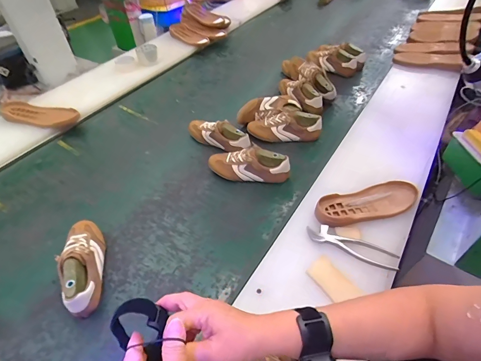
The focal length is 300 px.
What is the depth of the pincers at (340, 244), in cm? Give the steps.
Opposite edges: (307, 231), (398, 269)
True span ≈ 21.5 cm
Span in pixels = √((398 - 307)² + (269 - 231)²) = 99 px
Distance from the camera = focal length × true span / span in pixels = 300 × 21.5 / 99 = 65.2 cm
